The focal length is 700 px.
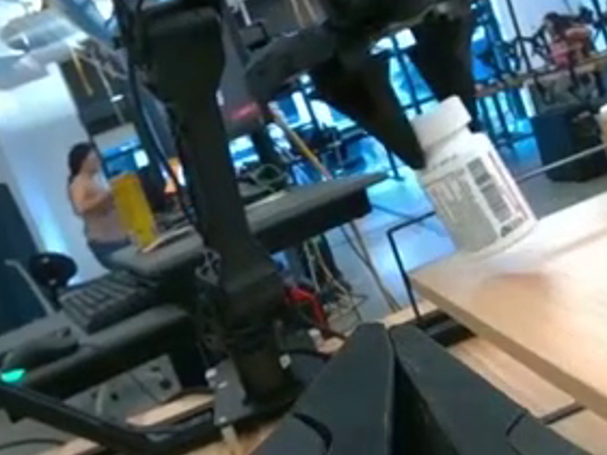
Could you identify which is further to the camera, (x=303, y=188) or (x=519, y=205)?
(x=303, y=188)

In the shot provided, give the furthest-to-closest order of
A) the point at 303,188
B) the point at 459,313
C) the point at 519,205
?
1. the point at 303,188
2. the point at 519,205
3. the point at 459,313

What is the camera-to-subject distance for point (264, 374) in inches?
28.12

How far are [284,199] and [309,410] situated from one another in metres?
1.364

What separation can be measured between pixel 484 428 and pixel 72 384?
1.065m

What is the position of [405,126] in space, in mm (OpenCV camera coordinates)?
(59, -59, 405)

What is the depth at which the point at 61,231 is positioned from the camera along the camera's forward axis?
452.0 cm

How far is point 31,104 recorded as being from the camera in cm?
454.7

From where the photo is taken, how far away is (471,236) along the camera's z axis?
0.430 m

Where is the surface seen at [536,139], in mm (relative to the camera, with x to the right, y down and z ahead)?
(1538, -582, 4550)

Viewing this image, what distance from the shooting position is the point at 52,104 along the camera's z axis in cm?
459.2

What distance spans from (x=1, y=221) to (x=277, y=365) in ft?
13.452

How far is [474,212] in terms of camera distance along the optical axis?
0.421m

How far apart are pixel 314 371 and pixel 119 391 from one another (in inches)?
18.48

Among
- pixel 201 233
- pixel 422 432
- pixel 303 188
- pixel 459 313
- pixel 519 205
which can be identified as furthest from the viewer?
pixel 303 188

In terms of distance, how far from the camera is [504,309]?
13.85 inches

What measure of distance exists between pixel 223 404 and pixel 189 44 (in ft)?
1.256

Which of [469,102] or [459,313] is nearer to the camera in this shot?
[459,313]

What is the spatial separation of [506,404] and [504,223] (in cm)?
35.5

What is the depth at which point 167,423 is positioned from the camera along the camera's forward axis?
77.4 cm

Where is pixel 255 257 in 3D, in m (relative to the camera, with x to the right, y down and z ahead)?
(-0.045, 0.029, 0.680)

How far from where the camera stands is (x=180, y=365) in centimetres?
110.6

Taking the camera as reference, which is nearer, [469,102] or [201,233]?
[469,102]
